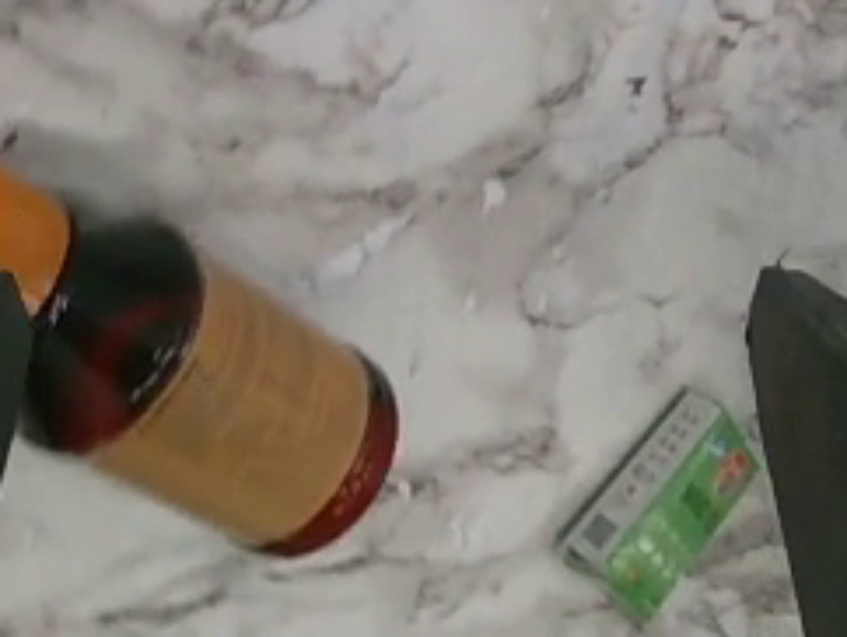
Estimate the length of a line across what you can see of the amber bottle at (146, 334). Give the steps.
Real size: about 4.0 cm
Edges: (84, 460), (191, 247)
Apparent size = sqrt((191 - 84)^2 + (460 - 247)^2) = 238 px
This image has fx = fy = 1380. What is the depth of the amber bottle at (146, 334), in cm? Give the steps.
Distance from the camera = focal length * real size / apparent size = 1380 * 4.0 / 238 = 23.2 cm
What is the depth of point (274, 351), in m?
0.247
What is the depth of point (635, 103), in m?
0.339
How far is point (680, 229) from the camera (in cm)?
36.5
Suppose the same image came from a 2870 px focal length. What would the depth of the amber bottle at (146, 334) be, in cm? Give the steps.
Distance from the camera = focal length * real size / apparent size = 2870 * 4.0 / 238 = 48.2 cm
